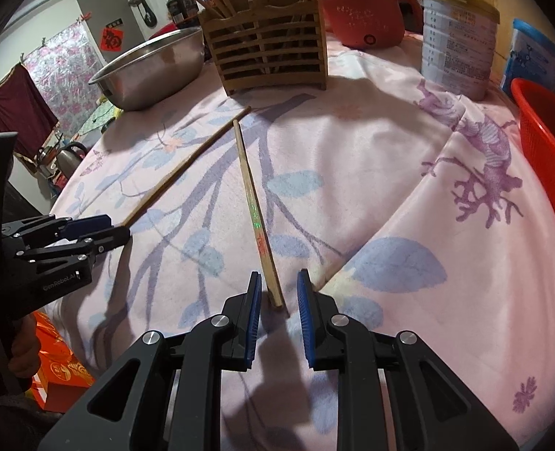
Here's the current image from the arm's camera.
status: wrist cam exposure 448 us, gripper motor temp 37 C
How do the slatted wooden utensil holder @ 271,57 and the printed chopstick @ 255,214 compare, which is closer to the camera? printed chopstick
point 142,306 vs point 395,113, which is further away point 395,113
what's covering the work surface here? A pale pink tablecloth with a leaf and flower print covers it.
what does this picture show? A black gripper is lined up over the end of a chopstick on a patterned tablecloth, with a second gripper at the left and kitchen items behind.
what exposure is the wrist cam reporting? The wrist cam exposure is 448 us.
Is the steel bowl @ 150,72 more in the foreground than the plain chopstick @ 185,167? No
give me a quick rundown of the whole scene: Two chopsticks lie on a pale floral tablecloth, and the black gripper fingers in front are on either side of the tip of one of them. A slatted wooden holder, a metal bowl and some containers sit toward the back and right edge. Another black gripper reaches in from the left, next to the other chopstick.
